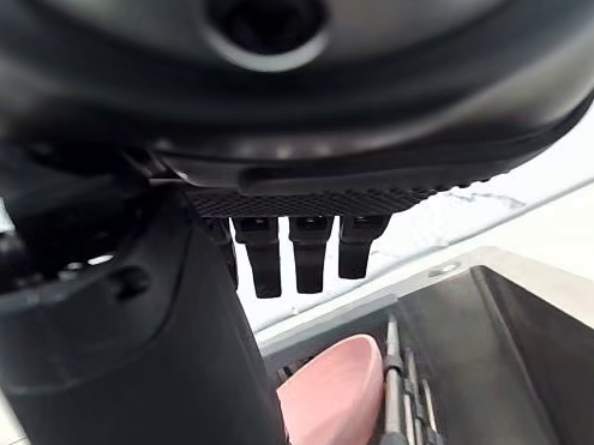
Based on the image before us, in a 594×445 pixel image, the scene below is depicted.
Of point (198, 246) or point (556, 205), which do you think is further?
point (556, 205)

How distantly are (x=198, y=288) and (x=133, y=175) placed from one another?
0.070 feet

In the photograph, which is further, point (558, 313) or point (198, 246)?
point (558, 313)

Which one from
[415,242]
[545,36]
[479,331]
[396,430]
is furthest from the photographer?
[415,242]

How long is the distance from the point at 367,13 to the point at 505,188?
0.46 meters

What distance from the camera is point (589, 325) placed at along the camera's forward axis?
0.505 ft

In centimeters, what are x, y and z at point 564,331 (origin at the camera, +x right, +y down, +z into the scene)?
(13.6, 5.6, 18.2)

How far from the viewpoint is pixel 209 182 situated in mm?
65

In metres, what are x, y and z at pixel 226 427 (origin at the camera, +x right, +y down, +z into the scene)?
(-0.013, 0.037, 0.064)

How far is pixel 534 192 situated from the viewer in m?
0.43

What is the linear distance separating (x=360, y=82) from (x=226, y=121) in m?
0.02

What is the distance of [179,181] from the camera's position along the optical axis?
6.6 centimetres

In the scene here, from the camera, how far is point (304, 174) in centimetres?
6.4

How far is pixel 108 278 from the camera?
51mm

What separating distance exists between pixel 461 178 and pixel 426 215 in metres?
0.43

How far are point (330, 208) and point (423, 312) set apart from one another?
261 millimetres

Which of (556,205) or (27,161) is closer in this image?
(27,161)

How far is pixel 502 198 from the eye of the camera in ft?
1.45

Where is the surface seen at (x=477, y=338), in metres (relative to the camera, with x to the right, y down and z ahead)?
(0.150, 0.098, 0.300)

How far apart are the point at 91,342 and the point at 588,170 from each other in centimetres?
51.2

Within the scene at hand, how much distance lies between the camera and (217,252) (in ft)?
0.23

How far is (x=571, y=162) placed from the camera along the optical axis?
16.33 inches

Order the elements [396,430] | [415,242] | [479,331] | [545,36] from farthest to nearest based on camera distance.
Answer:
1. [415,242]
2. [479,331]
3. [396,430]
4. [545,36]
